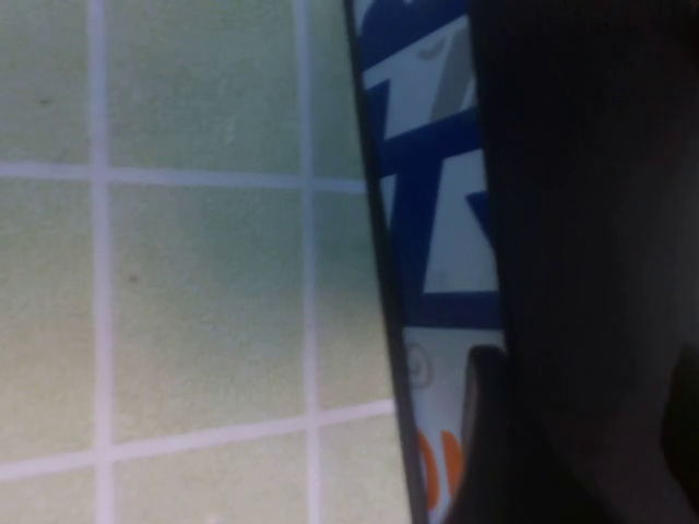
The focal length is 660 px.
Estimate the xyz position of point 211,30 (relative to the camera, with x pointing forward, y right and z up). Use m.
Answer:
(0.126, -0.026, 0.047)

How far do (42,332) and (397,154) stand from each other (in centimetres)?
7.5

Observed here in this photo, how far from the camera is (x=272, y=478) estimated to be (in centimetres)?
12.9

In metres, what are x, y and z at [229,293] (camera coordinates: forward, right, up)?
(0.126, -0.022, -0.003)

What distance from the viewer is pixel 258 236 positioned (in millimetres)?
129

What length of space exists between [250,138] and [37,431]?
64mm

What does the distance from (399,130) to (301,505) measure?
78 mm

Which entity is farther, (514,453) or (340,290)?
(340,290)

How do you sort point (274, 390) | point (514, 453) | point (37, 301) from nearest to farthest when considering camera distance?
point (514, 453), point (37, 301), point (274, 390)

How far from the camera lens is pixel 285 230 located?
133 millimetres

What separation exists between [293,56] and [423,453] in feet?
0.282

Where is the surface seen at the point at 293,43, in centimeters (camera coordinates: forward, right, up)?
(13.5, -1.1, 4.7)

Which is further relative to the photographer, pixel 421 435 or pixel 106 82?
pixel 421 435

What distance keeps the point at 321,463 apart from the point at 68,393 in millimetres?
51

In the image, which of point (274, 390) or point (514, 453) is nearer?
point (514, 453)

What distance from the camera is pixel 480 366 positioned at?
105 millimetres

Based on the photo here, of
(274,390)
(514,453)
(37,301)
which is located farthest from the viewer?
(274,390)

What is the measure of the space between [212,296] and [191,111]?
0.035m

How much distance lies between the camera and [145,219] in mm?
119

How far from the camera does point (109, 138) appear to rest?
11.6 cm

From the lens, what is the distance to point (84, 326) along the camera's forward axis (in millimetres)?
112

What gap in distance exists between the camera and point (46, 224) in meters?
0.110

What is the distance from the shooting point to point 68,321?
0.111 metres
